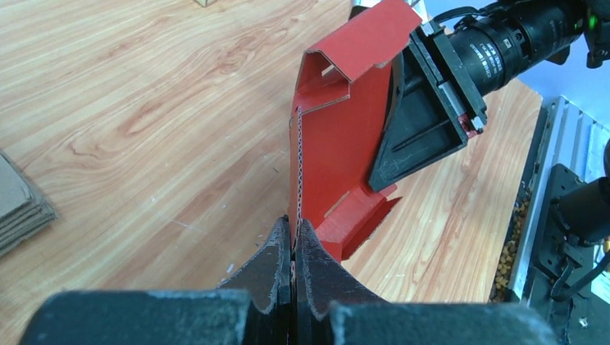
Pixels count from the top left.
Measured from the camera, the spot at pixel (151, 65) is 35.5 cm away.
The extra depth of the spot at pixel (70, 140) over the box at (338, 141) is 6.7 cm.
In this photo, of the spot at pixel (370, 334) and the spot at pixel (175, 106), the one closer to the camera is the spot at pixel (370, 334).
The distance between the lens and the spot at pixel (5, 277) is 21.9 cm.
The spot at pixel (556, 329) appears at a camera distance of 35.5 cm.
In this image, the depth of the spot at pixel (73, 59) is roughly 32.6 cm.
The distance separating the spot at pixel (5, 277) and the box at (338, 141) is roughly 23.0 cm.
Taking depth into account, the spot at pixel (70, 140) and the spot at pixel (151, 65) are 11.5 cm apart.
